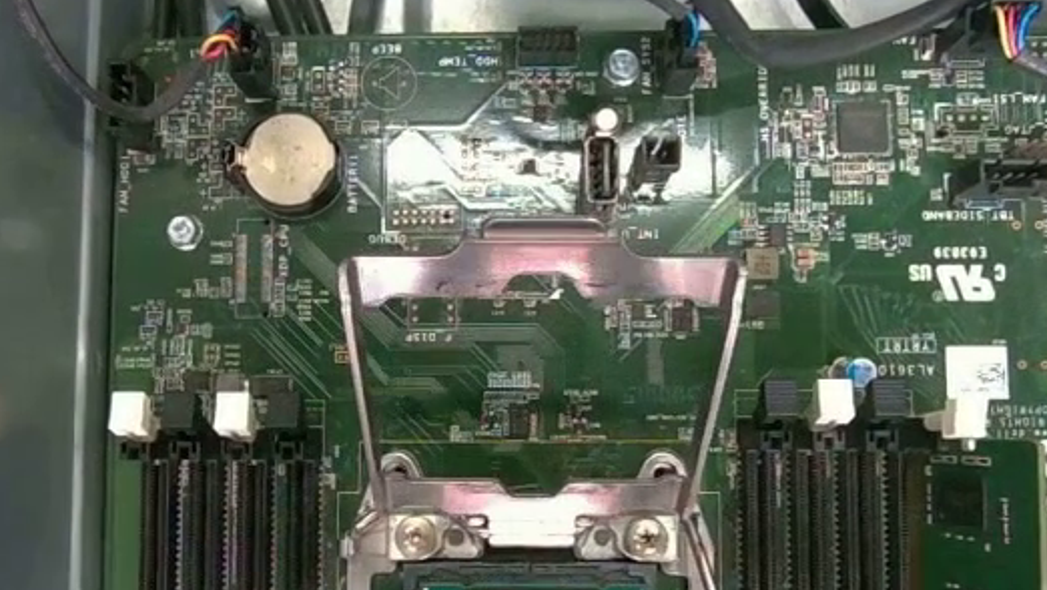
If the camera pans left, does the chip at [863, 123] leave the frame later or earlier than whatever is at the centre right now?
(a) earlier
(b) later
a
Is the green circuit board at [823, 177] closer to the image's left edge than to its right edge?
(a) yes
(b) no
b
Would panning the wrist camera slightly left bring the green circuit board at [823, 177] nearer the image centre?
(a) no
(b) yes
a
